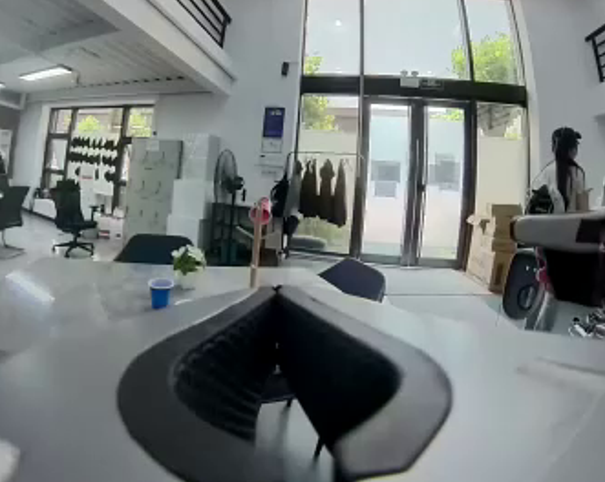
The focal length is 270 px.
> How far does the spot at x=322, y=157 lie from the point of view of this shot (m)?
3.56 m
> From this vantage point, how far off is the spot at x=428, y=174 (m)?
3.79 m
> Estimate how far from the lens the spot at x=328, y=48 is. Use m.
3.53 m
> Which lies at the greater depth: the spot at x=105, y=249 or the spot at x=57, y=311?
The spot at x=105, y=249
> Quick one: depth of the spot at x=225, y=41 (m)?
3.46 m
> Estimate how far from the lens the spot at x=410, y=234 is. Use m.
3.99 m
